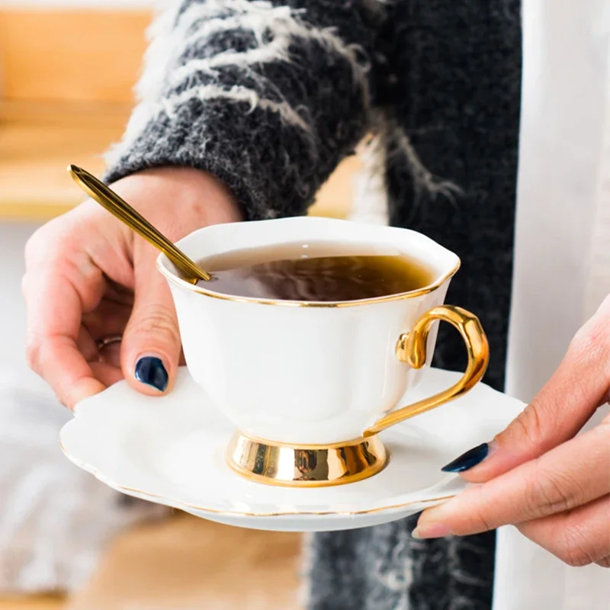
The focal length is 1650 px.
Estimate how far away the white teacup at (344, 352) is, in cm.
56.5
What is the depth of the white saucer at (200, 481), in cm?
58.8
